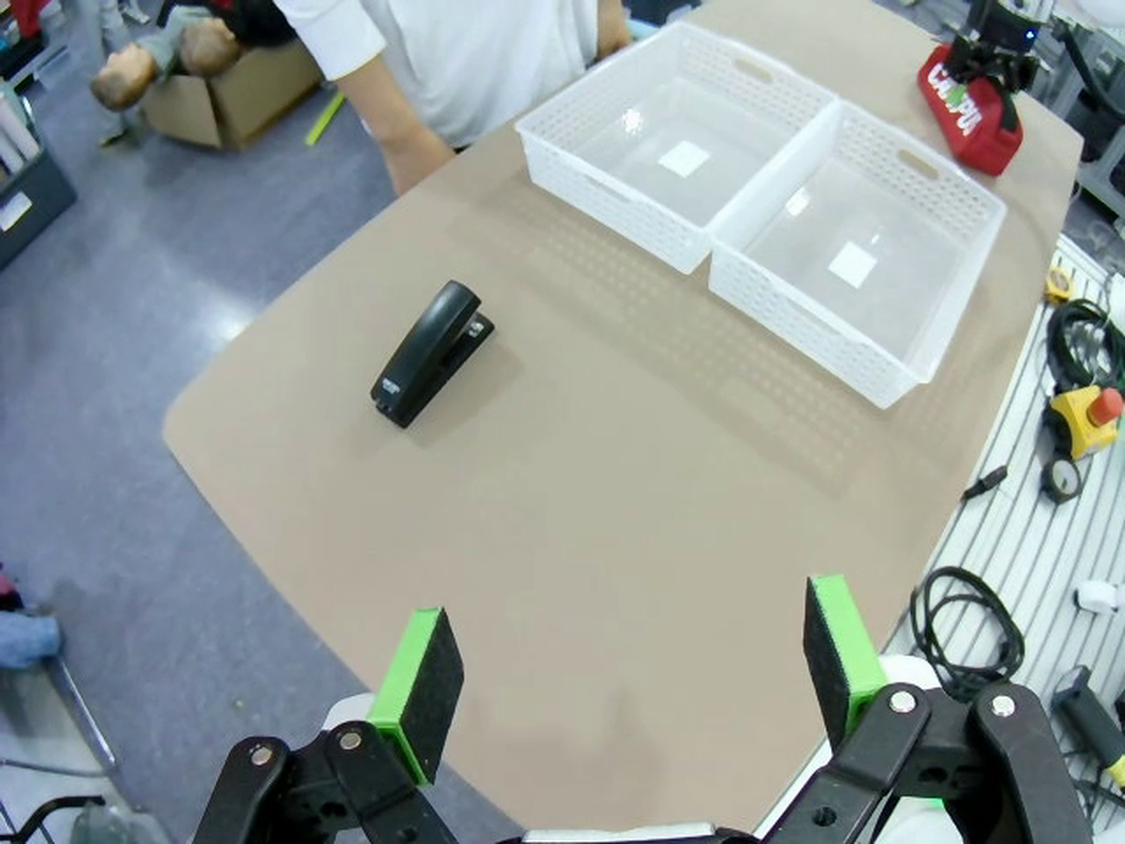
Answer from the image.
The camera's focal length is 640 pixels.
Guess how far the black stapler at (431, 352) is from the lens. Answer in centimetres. 48.3 cm
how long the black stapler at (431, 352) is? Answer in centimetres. 11.7 cm
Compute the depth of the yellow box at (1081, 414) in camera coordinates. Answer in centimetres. 59.6 cm
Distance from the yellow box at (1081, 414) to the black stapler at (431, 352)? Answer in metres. 0.742 m
